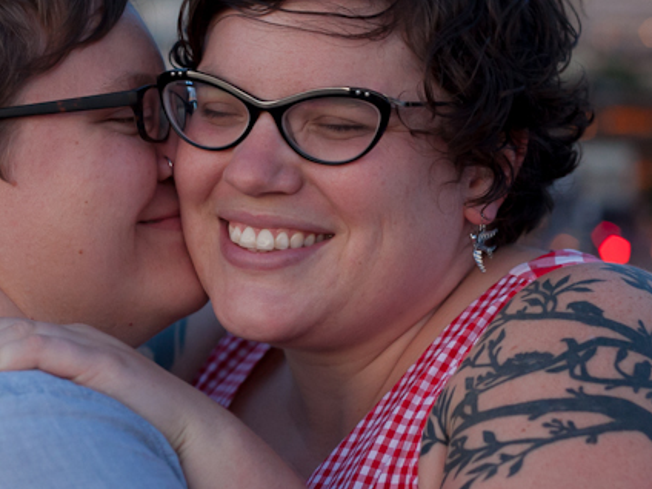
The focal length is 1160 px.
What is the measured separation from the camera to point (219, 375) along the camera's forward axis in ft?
8.57

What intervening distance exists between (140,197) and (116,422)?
0.66m

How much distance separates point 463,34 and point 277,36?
1.03ft

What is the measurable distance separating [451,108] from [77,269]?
2.25 ft

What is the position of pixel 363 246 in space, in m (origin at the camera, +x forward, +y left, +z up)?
(2.00, -0.07, 0.00)

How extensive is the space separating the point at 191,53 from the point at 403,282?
59 cm

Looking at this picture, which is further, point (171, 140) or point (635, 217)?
point (635, 217)

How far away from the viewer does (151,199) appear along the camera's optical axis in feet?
6.93

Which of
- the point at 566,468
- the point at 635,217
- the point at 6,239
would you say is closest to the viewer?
the point at 566,468

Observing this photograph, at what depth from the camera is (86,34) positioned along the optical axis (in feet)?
6.31

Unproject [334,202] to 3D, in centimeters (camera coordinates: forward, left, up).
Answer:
(198, -1, 7)

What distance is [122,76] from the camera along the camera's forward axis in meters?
1.98

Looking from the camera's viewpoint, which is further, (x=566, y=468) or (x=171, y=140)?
(x=171, y=140)

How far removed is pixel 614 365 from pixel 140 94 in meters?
0.92

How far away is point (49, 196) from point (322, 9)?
54cm

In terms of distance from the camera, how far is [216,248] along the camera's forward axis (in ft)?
6.89

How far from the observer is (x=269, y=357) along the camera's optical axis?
2.56m

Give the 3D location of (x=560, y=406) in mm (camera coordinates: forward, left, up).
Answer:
(1592, -323, -223)

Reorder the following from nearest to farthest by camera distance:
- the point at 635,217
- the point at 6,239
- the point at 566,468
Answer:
the point at 566,468, the point at 6,239, the point at 635,217

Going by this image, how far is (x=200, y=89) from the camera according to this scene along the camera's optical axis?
2.06 m

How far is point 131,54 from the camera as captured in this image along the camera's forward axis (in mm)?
2028

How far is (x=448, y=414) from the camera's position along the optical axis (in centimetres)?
174

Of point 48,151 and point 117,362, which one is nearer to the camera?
point 117,362
